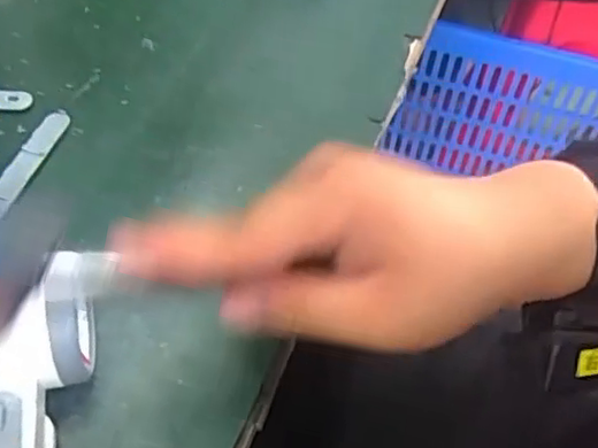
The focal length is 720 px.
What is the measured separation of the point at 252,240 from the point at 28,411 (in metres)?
0.110

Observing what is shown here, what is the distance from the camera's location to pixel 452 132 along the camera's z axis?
3.921 feet

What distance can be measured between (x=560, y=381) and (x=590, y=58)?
2.739 feet

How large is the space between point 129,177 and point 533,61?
2.624 ft

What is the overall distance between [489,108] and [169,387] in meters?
0.900

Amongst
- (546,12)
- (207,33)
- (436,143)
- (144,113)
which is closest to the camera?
(144,113)

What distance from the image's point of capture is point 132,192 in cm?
39.3

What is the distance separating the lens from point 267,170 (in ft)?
1.348

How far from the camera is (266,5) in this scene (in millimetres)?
506

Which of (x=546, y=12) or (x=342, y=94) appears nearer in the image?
(x=342, y=94)

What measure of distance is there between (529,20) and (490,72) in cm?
8.9

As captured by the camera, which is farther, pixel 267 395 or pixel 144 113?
pixel 144 113

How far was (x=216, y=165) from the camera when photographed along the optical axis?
408 millimetres

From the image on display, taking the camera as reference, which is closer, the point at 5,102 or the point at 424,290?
the point at 424,290

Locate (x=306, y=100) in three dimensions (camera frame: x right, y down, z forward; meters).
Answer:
(0.005, -0.077, 0.453)

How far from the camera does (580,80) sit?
1032mm

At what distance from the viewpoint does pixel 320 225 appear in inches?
10.52

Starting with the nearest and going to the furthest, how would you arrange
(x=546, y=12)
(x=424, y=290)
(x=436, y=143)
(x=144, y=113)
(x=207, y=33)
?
1. (x=424, y=290)
2. (x=144, y=113)
3. (x=207, y=33)
4. (x=546, y=12)
5. (x=436, y=143)

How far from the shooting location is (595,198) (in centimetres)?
30.6

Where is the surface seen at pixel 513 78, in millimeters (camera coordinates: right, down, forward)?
(315, -214, 1076)

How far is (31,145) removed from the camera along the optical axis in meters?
0.408

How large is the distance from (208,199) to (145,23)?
0.159 m

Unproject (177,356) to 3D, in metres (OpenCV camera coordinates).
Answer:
(-0.058, 0.063, 0.340)
